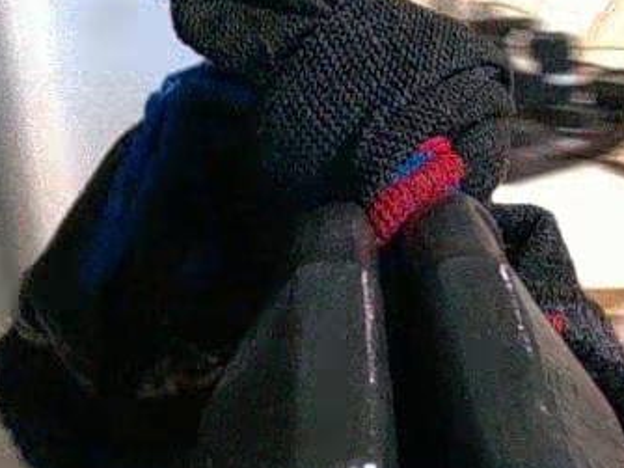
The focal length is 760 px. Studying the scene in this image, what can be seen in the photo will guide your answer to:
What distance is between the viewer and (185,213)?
114 millimetres

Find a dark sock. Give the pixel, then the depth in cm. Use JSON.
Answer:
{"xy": [278, 140], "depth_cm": 9.3}

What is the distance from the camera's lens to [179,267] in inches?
4.58

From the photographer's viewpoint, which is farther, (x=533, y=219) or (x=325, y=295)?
(x=533, y=219)

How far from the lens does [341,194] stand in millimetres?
92

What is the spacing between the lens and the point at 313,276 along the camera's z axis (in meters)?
0.072

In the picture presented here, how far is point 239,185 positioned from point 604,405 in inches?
2.32

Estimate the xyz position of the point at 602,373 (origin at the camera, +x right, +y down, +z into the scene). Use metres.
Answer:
(0.034, 0.016, 0.089)

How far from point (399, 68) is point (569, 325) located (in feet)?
0.124

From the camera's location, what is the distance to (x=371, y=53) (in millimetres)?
94

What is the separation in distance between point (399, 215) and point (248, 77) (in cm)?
2.7

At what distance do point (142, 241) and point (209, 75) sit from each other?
2.8 cm

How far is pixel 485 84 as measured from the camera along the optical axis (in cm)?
10.1

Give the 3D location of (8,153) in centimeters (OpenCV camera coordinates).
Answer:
(-12.3, -3.2, 30.5)

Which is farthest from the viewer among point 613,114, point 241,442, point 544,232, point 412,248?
point 613,114

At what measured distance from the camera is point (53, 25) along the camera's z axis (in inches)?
11.39

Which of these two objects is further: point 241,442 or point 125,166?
point 125,166

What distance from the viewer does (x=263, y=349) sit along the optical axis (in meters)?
0.067
